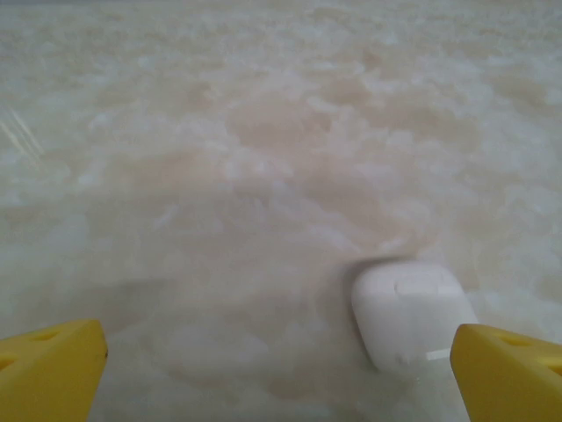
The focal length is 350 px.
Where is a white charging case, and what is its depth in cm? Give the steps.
Location: (411, 318)
Opposite edges: (359, 330), (464, 292)
Span in pixels = sqrt((464 - 359)^2 + (330 - 292)^2) = 112 px
Physical span: about 4.4 cm
Distance from the camera = focal length * physical span / span in pixels = 350 * 4.4 / 112 = 13.8 cm
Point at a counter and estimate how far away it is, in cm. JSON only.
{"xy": [263, 158], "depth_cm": 21.4}
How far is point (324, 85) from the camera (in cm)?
26.5
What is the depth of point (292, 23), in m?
0.336
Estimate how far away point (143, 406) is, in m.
0.129
